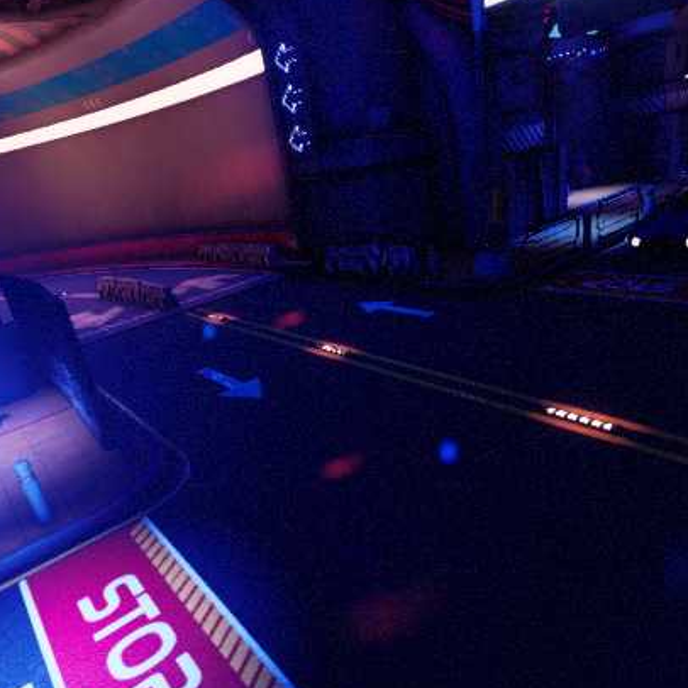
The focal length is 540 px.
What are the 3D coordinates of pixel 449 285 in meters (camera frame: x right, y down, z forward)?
(3.08, -1.66, 16.41)

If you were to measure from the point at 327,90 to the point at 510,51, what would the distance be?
6.54m

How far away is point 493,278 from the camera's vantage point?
15.9 meters

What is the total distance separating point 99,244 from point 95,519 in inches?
1192

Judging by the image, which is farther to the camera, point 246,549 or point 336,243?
point 336,243

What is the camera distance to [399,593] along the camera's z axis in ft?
19.2

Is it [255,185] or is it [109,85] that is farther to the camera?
[109,85]

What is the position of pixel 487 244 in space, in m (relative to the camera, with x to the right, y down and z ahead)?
(4.05, -2.77, 16.06)

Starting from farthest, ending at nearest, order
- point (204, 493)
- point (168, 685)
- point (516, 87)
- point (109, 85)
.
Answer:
point (109, 85), point (516, 87), point (204, 493), point (168, 685)

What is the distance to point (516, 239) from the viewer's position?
20.6 m

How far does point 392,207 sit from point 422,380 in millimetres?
10588

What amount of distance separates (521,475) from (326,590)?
3.22 metres

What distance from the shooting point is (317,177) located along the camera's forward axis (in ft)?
70.1

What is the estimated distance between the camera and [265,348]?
1435cm

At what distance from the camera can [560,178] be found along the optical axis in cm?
2205

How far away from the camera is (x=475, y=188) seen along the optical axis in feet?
63.5

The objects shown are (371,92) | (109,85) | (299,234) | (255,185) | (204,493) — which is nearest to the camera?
(204,493)

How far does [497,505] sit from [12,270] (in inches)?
1571

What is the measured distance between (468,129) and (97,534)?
16.7m

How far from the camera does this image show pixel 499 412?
9293mm

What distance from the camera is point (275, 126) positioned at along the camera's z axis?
2257 centimetres

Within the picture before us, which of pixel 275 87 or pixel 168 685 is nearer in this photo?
pixel 168 685

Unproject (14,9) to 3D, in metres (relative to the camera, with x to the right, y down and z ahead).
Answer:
(-12.53, -12.59, 20.80)
